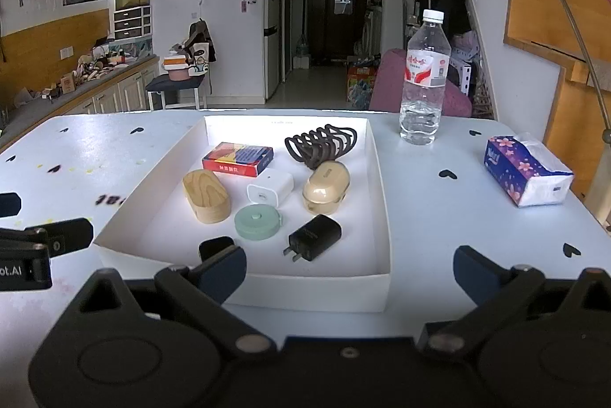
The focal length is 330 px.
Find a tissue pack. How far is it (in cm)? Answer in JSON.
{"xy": [525, 176], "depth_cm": 37.9}
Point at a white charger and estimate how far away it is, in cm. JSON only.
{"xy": [270, 192], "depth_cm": 36.7}
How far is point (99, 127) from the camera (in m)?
0.571
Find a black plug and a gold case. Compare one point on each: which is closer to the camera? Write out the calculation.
Black plug: pixel (314, 236), depth ~ 30.7 cm
Gold case: pixel (325, 188), depth ~ 35.7 cm
Compare the depths: 30.7 < 35.7
Closer to the camera: black plug
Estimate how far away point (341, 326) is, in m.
0.246
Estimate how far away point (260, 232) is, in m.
0.323
